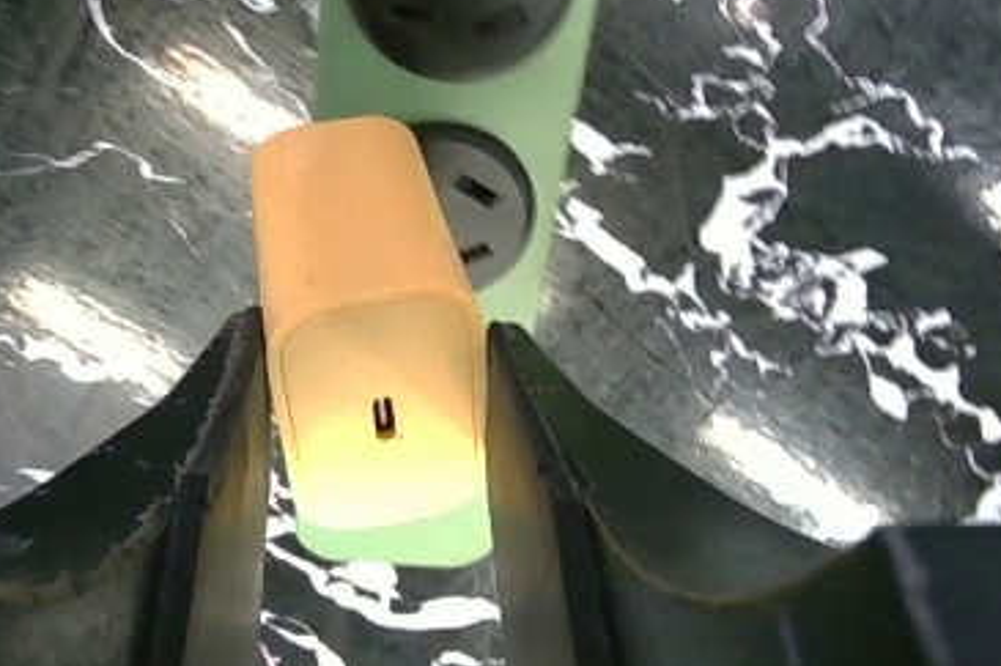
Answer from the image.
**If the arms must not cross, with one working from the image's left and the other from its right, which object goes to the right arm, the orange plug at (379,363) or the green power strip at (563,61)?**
the green power strip

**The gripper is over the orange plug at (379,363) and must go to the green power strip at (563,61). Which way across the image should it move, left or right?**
right

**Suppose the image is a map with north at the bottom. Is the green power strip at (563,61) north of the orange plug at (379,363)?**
no

